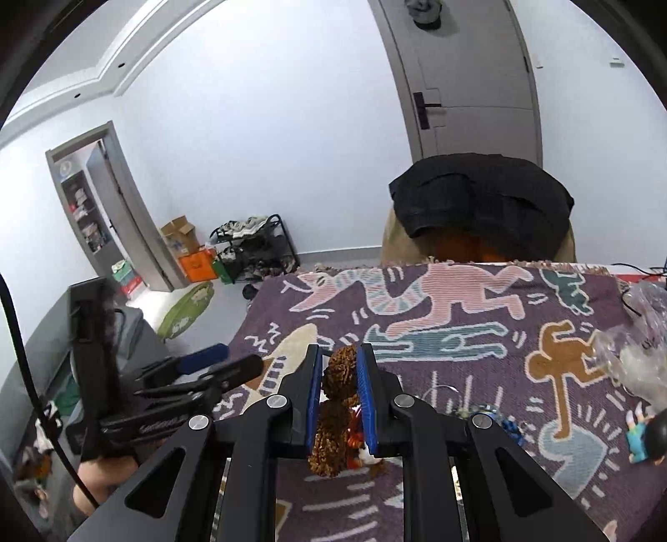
Farther one, the surface at 134,330 or the blanket at pixel 458,300? Tell me briefly.
The surface at 134,330 is the farther one.
Quick one: depth of the surface at 234,288? A rough figure will do. Tell me briefly.
215 cm.
how far apart the blanket at pixel 458,300 and the surface at 234,288
A rough figure will do. Tell me briefly.
Close to 208 cm.
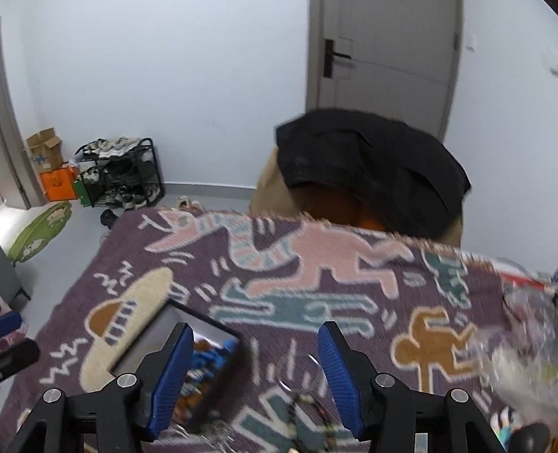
Farther one, the surface at 453,318 or the surface at 436,258? Tell me briefly.
The surface at 436,258 is the farther one.
Quick one: depth of the surface at 231,135? A rough figure will do. Tell me briefly.
165 cm.
how far apart the surface at 436,258 and the surface at 357,294
A rough figure will do. Tell me briefly.
Close to 18 cm.
